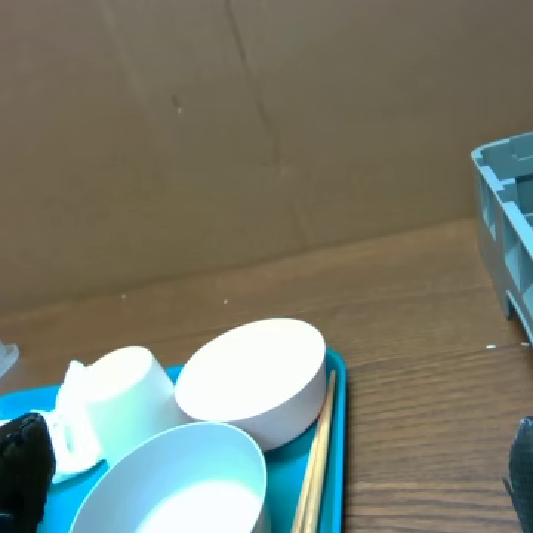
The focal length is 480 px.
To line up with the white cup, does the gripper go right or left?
Left.
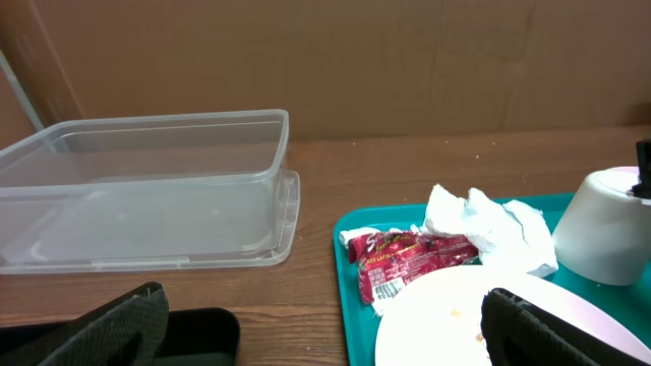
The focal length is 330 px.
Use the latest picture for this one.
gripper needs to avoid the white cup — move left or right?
Left.
